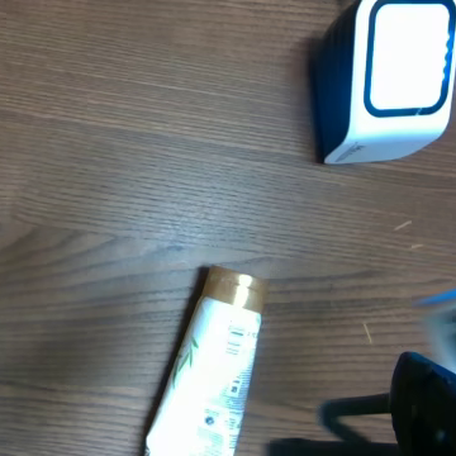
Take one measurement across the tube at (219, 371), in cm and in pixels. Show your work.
Actual span ≈ 5.8 cm
Opposite edges: (176, 358), (249, 380)
Span in pixels = √((249 - 176)² + (380 - 358)²) = 76 px
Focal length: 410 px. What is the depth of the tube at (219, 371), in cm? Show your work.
Distance from the camera = focal length × actual span / span in pixels = 410 × 5.8 / 76 = 31.3 cm
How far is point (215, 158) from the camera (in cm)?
35.9
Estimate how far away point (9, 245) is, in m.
0.326
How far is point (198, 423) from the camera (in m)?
0.299
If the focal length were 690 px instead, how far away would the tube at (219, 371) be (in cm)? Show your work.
Distance from the camera = focal length × actual span / span in pixels = 690 × 5.8 / 76 = 52.7 cm
